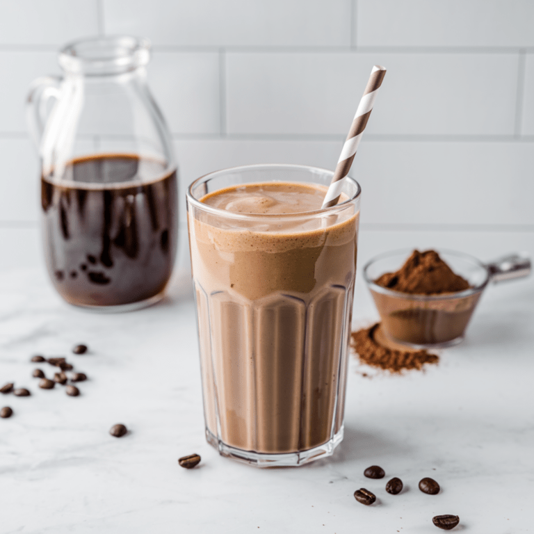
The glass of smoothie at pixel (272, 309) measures 79 mm across.
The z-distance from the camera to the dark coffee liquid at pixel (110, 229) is 657 mm.
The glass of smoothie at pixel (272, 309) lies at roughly 495 mm from the camera.
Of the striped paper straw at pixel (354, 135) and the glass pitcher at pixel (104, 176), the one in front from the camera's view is the striped paper straw.
